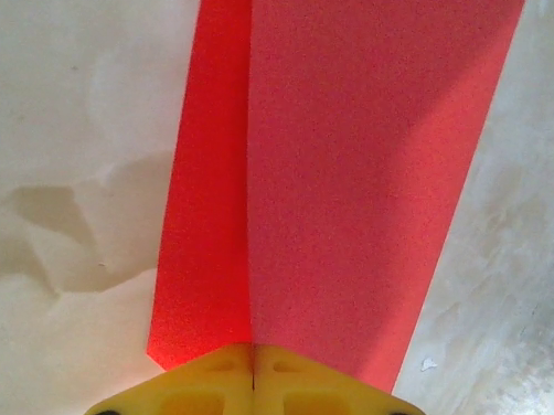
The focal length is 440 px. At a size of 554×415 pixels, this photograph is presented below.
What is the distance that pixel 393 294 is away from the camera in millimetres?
141

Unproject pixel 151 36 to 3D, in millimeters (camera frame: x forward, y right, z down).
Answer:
(69, -20, -28)

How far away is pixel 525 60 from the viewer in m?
0.151

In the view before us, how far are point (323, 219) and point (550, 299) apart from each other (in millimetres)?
248

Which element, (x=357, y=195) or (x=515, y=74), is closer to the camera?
(x=357, y=195)

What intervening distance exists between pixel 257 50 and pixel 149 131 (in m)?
0.024

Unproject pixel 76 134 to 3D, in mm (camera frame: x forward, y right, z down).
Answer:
(67, -32, -12)

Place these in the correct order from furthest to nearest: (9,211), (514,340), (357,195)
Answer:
1. (514,340)
2. (357,195)
3. (9,211)

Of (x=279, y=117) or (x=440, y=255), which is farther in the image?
(x=440, y=255)

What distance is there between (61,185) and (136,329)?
0.035 m

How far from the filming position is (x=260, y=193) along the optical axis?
0.090 metres

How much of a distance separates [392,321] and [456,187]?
49 mm

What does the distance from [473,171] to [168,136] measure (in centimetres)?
11.8

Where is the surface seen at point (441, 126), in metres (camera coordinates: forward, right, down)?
(0.124, 0.046, -0.023)

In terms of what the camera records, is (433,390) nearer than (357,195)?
No

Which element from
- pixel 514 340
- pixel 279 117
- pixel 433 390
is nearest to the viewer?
pixel 279 117

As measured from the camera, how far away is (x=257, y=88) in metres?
0.081

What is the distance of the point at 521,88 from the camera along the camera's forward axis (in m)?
0.156

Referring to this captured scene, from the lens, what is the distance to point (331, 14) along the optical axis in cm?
8.6

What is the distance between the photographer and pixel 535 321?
28.2cm

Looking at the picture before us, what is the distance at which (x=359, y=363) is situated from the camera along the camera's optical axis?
144mm

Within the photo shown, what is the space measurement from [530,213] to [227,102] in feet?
0.591

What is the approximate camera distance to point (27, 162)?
63 millimetres
